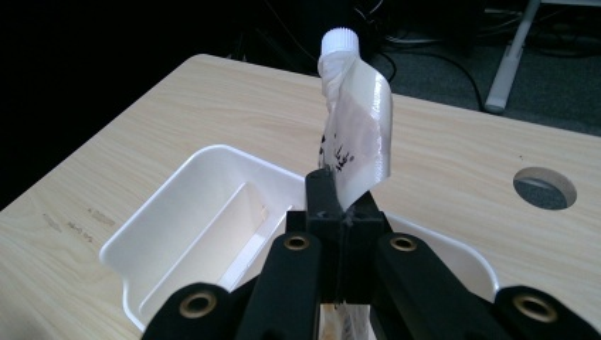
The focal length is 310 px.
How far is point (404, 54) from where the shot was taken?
1523mm

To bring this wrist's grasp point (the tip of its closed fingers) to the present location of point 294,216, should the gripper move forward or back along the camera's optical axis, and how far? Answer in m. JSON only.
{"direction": "back", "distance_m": 0.025}

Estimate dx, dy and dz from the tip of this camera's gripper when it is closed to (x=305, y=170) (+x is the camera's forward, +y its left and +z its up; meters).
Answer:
(0.234, 0.003, 0.006)

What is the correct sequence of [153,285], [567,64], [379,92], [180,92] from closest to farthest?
[379,92]
[153,285]
[180,92]
[567,64]

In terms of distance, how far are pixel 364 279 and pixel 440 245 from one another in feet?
0.415

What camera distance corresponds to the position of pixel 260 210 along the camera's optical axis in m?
0.298

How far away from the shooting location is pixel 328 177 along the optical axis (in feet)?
0.325

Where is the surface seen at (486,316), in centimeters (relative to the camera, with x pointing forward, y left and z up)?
(4.9, -3.0, -2.4)

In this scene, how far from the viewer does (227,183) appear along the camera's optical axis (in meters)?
0.290

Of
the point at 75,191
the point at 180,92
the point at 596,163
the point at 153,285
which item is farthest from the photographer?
the point at 180,92

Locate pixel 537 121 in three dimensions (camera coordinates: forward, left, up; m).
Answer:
(1.141, -0.887, 0.182)

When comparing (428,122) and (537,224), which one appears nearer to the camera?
(537,224)

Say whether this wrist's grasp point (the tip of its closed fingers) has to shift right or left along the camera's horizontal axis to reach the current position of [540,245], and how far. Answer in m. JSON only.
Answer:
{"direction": "right", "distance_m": 0.190}

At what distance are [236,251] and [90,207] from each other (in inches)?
8.34

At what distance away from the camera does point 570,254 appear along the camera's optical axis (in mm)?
246

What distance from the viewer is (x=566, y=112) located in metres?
1.143

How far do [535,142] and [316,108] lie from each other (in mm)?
244

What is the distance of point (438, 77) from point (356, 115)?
4.862ft

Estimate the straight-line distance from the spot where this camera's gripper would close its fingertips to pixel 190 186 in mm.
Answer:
182

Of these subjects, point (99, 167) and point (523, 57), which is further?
point (523, 57)

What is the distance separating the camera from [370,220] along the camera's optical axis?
7.4cm

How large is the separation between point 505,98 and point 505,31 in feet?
1.498

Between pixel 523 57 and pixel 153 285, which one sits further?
pixel 523 57

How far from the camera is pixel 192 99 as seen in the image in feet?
1.544

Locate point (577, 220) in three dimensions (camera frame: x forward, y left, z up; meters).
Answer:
(0.260, -0.236, -0.043)

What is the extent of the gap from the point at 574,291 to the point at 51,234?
0.510m

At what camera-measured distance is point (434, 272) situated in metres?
0.060
